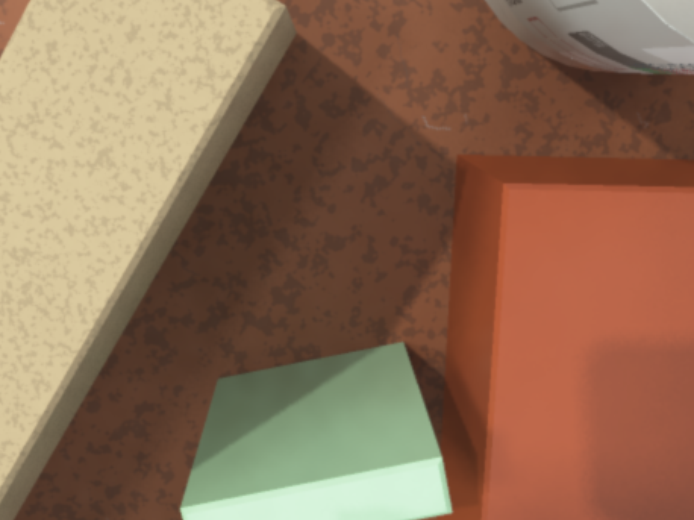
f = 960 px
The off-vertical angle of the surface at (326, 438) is 0°.
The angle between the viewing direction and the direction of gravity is 12°.
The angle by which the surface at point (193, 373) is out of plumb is 90°.
